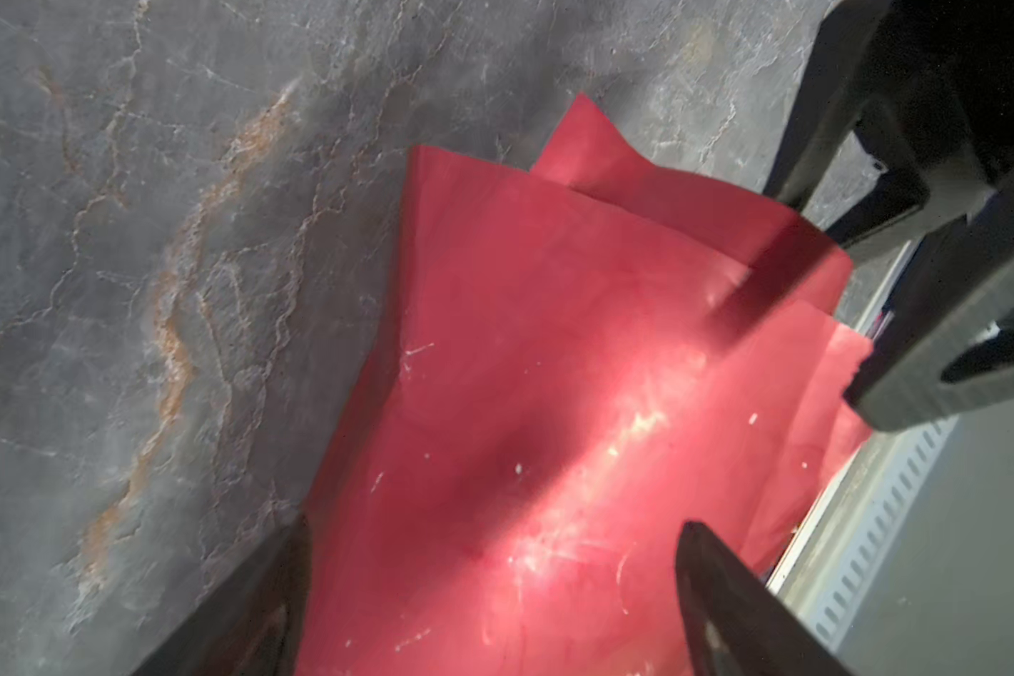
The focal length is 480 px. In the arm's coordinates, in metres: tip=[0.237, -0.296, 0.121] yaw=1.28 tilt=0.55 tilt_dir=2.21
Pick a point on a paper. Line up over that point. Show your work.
Paper: at (529, 380)
Spot straight below the gripper: (444, 506)
Gap right in the picture ≈ 0.020 m
Gap up in the picture ≈ 0.028 m
Picture right, in the arm's axes = (cos(yaw), sin(yaw)) = (cos(1.28), sin(1.28)) = (0.287, 0.958)
Picture up, in the arm's axes = (-sin(yaw), cos(yaw)) = (-0.958, 0.287)
Move = gap right × picture right + gap up × picture up = 0.020 × (0.287, 0.958) + 0.028 × (-0.958, 0.287) = (-0.021, 0.027) m
Goal = tip + move = (0.237, -0.296) + (-0.021, 0.027) = (0.216, -0.269) m
Distance to move = √((-0.021)² + 0.027²) = 0.034 m
Lined up to begin with (within 0.02 m)? 0.034 ≥ 0.02, so no
